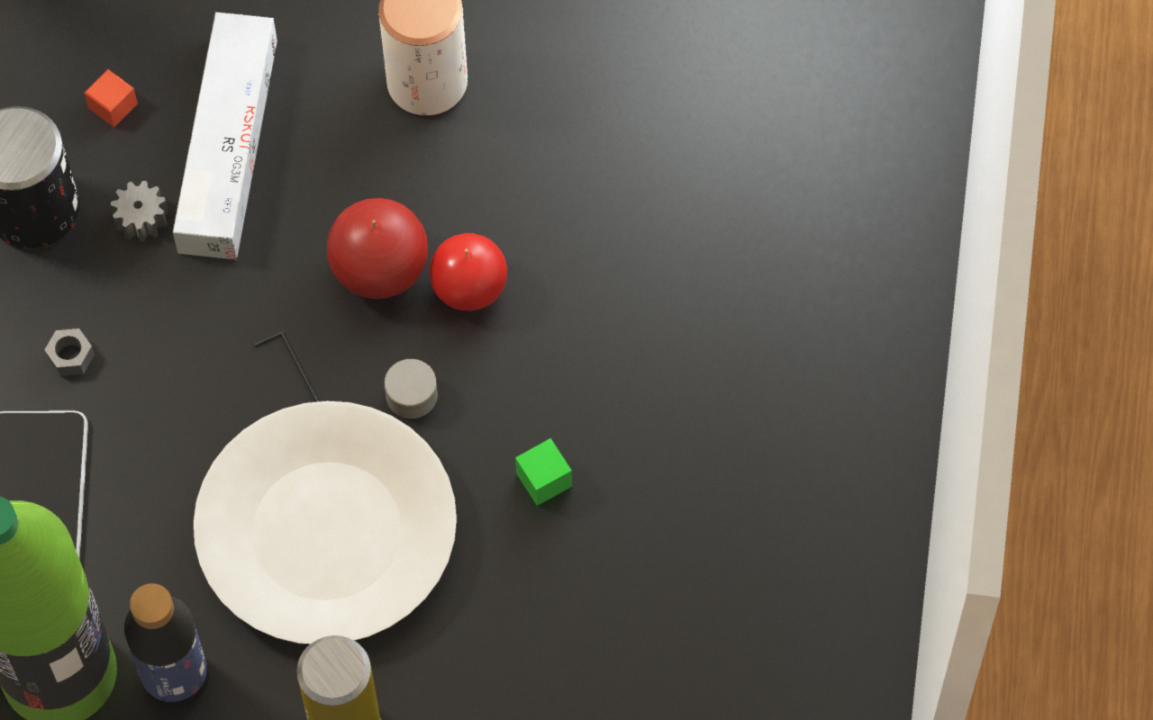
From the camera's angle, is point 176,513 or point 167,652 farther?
point 176,513

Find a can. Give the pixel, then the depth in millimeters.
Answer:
(424,53), 2713 millimeters

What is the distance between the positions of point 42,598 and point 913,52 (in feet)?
2.93

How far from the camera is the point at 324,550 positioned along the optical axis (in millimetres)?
2644

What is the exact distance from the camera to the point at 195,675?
2.56m

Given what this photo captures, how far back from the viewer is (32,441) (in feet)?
8.79

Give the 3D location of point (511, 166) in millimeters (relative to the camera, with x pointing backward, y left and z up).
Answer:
(-2788, 53, 157)

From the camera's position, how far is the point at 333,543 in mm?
2647

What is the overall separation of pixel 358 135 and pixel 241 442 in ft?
0.97

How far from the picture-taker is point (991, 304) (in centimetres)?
217.9

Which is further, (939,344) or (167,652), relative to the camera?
(939,344)

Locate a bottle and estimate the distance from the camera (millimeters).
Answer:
(166, 647), 2490 millimeters

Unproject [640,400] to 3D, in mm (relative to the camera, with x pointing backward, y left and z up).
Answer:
(-2700, -50, -31)

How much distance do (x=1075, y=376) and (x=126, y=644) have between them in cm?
120.1

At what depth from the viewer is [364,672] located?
2.46 metres

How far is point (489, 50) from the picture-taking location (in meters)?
2.83

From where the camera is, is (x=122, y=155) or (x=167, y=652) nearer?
(x=167, y=652)

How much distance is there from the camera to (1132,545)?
3.37 meters

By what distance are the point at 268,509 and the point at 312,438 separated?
0.215 ft
